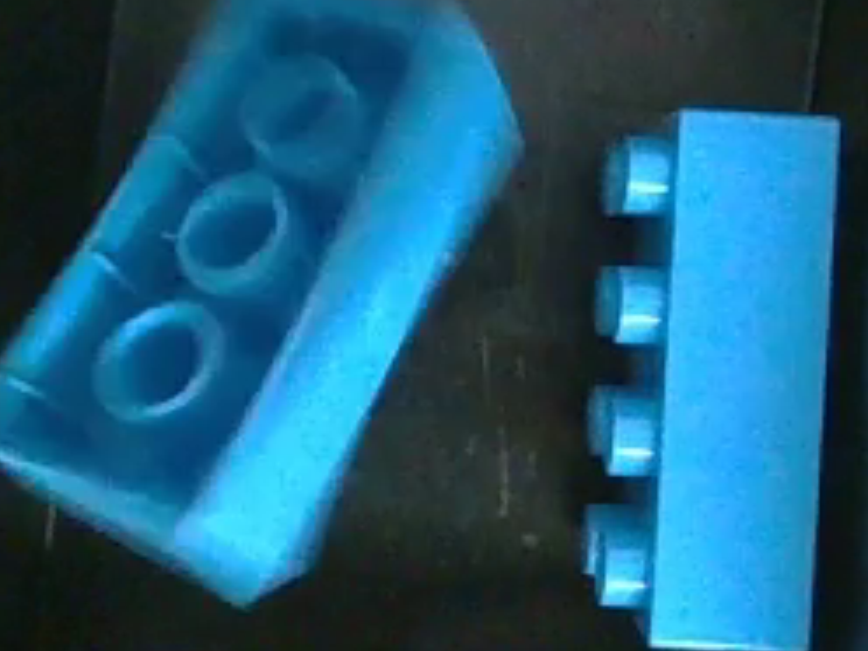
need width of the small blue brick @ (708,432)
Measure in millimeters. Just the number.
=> 23
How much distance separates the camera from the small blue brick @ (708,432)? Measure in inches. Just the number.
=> 6.3
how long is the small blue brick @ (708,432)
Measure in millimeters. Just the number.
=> 62
